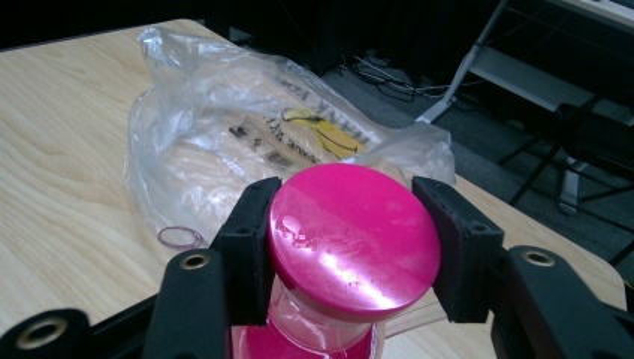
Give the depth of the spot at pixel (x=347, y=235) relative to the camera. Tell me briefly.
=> Estimated at 7.5 cm.
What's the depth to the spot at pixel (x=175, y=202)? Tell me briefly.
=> Somewhere near 31.1 cm.
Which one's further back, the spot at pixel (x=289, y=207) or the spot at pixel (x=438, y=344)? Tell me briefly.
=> The spot at pixel (x=438, y=344) is deeper.
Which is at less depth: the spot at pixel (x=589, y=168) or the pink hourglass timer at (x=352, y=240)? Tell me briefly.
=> Should be the pink hourglass timer at (x=352, y=240).
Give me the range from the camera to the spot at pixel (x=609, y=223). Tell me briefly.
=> Roughly 149.2 cm from the viewpoint.
